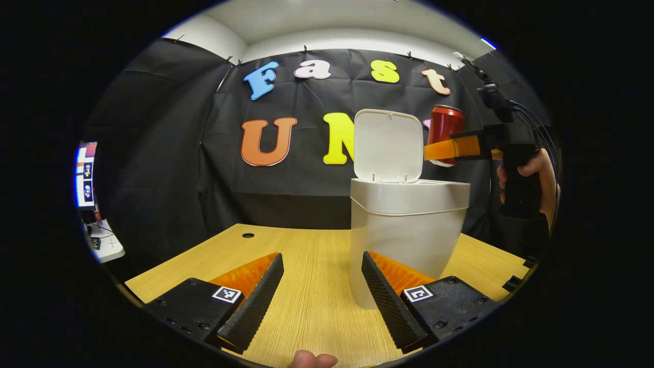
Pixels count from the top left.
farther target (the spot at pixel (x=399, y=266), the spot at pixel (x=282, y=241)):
the spot at pixel (x=282, y=241)
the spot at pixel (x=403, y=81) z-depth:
75.1 cm
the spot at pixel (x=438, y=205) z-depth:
18.1 cm
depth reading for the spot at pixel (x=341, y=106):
75.0 cm
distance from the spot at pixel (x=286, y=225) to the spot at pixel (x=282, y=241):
17.6 cm
